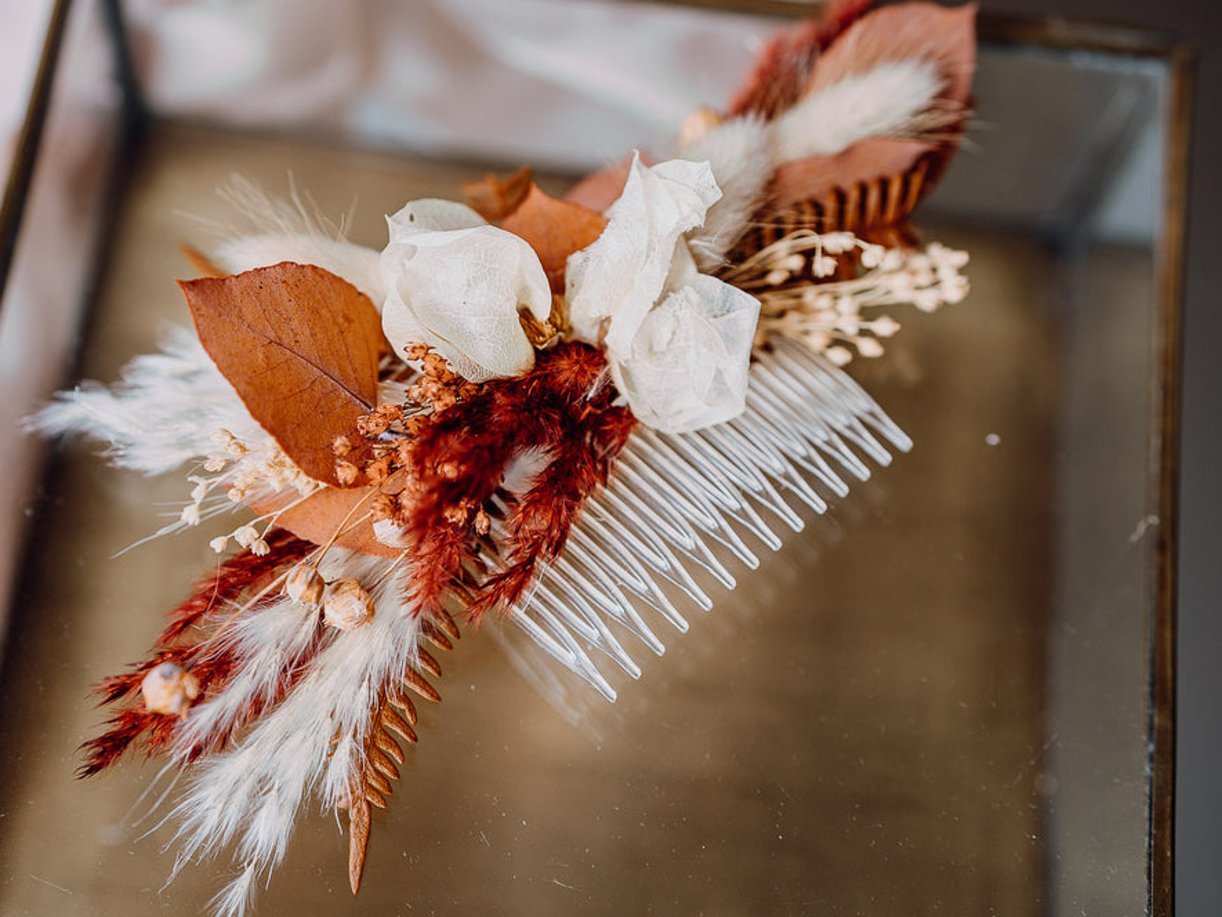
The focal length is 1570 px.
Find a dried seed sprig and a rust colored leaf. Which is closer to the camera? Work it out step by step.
Dried seed sprig: pixel (844, 290), depth ~ 24.3 cm
Rust colored leaf: pixel (293, 352), depth ~ 20.9 cm
Comparison: 20.9 < 24.3
Answer: rust colored leaf
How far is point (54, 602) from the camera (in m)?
0.241
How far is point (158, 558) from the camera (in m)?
0.242
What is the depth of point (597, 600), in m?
0.227
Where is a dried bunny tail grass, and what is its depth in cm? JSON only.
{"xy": [155, 408], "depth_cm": 23.4}
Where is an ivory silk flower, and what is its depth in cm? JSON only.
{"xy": [663, 301], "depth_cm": 21.6}
